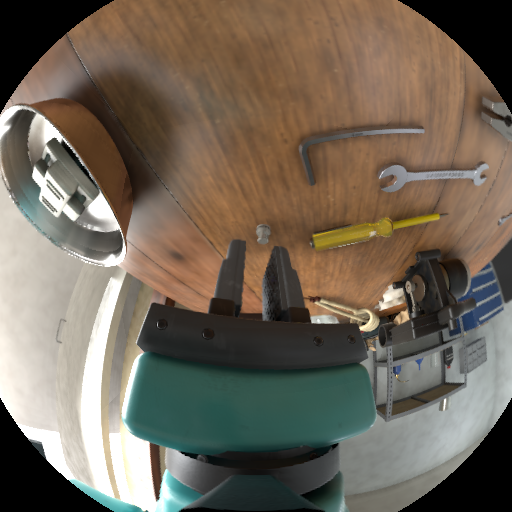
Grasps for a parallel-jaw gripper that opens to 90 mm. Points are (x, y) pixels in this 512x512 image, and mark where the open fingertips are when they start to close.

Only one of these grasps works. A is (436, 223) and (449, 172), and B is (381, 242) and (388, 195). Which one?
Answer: B

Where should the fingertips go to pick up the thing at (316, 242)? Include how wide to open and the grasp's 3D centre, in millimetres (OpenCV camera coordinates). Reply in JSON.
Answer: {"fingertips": [[362, 204], [365, 243]], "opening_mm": 47, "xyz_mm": [81, -22, 113]}

